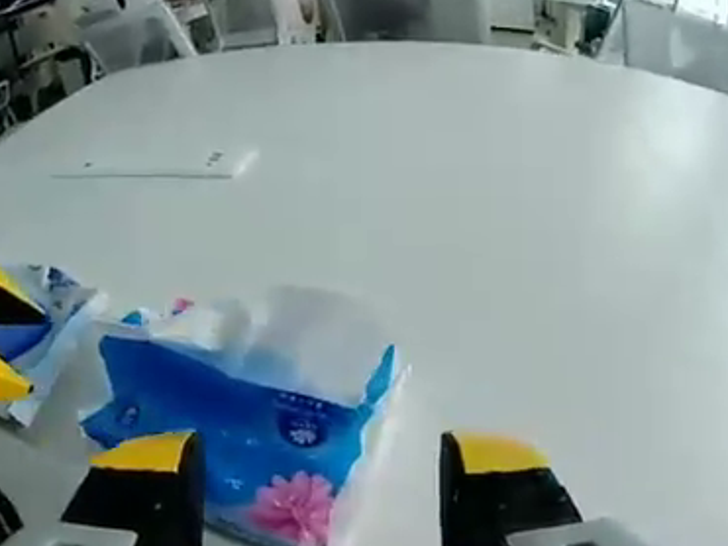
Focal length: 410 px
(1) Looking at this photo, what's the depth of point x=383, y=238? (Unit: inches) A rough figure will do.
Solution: 12 inches.
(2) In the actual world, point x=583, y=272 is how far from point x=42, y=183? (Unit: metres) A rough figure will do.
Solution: 0.64 metres.
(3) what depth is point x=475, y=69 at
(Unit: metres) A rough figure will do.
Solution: 0.66 metres.
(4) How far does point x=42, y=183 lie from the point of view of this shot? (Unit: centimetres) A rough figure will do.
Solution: 44 centimetres.
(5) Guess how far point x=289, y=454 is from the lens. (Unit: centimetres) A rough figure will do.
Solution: 15 centimetres.
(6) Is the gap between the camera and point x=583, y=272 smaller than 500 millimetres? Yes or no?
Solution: Yes.
